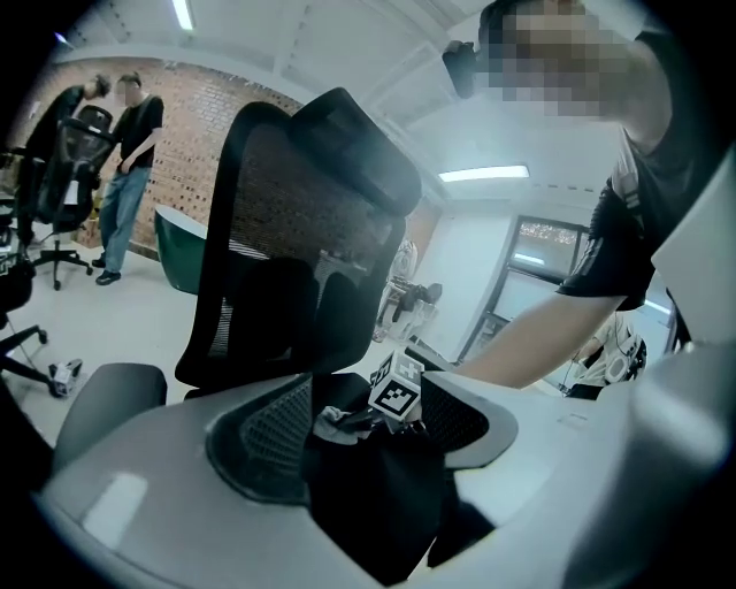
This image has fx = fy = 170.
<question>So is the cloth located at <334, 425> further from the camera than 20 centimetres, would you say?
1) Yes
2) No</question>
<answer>1</answer>
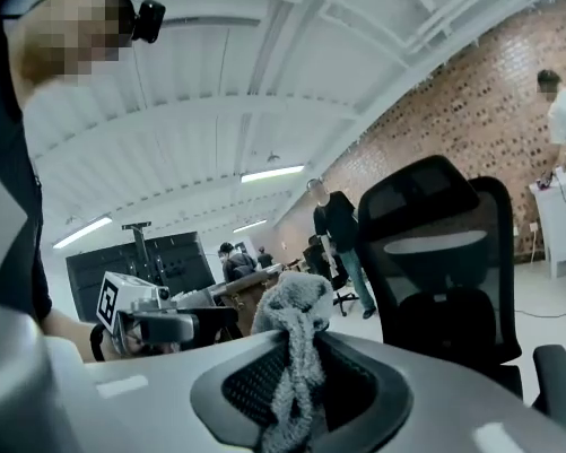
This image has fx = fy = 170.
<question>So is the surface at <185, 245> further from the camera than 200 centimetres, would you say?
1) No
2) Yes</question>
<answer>1</answer>
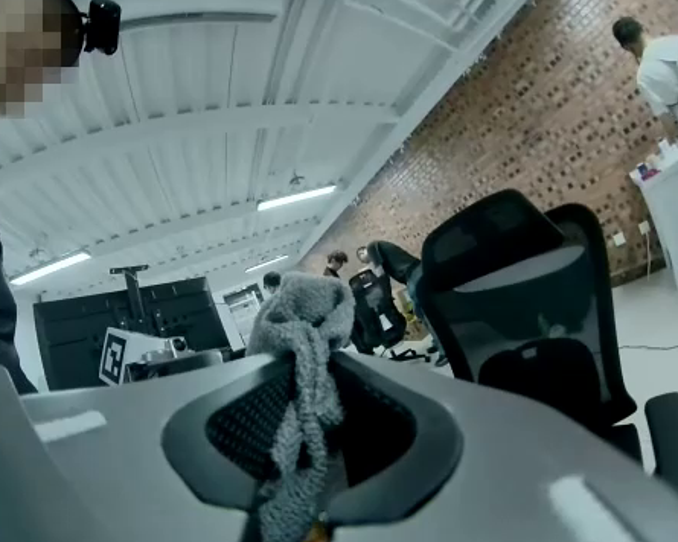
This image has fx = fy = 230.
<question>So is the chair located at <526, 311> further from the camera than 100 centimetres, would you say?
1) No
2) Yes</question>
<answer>1</answer>
